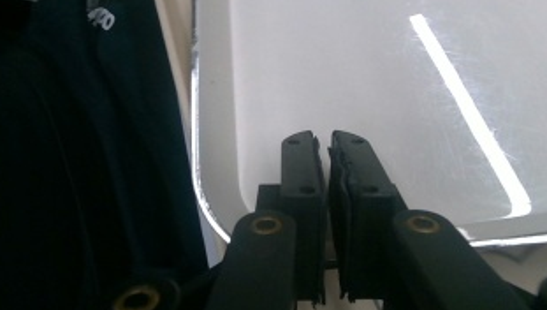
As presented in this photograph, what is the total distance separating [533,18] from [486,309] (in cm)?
12.2

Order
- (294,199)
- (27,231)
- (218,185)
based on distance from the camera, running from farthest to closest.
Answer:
(27,231) > (218,185) > (294,199)

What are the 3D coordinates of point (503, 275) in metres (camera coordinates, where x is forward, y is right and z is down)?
(0.099, 0.061, 0.032)

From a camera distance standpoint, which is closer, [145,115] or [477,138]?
[477,138]

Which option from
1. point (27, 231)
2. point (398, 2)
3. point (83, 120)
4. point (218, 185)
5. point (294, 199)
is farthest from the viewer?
point (83, 120)

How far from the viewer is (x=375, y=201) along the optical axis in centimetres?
7.4

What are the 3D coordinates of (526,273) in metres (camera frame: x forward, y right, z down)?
(0.099, 0.067, 0.031)

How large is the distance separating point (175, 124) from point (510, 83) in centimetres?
16.6

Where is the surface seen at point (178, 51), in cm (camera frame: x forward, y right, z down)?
(13.4, -3.3, -3.6)

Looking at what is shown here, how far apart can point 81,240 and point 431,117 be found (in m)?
0.166

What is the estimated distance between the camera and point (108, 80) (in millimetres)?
233

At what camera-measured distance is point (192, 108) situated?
0.426ft

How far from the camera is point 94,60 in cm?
23.5

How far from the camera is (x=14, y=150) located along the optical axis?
0.181m

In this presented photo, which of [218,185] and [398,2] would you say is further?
[398,2]

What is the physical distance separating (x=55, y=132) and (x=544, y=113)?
211 millimetres

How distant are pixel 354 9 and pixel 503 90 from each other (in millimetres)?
62

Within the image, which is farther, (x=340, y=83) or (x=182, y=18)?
(x=182, y=18)

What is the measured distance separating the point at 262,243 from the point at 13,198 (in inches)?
6.14

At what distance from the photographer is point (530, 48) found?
0.409 feet

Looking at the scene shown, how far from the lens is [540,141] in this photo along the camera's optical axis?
11.4 centimetres

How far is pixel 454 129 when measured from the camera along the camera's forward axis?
0.123 metres

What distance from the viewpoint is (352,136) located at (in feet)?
0.326
